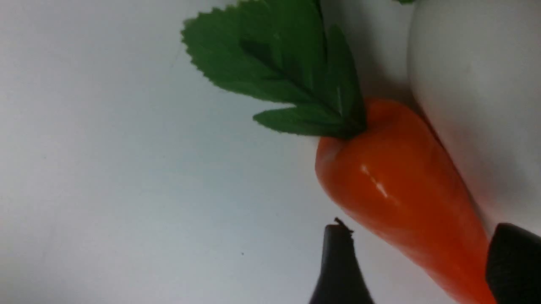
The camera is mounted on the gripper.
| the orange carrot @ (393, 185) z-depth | 12.3 centimeters |
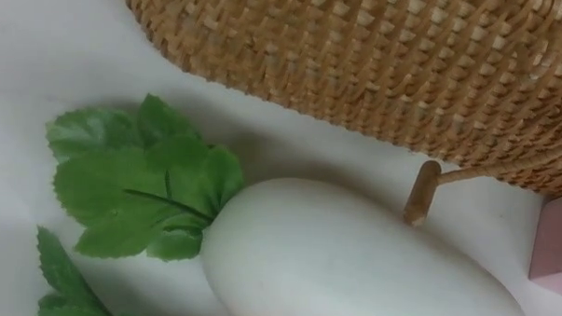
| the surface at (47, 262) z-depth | 27.3 centimeters |
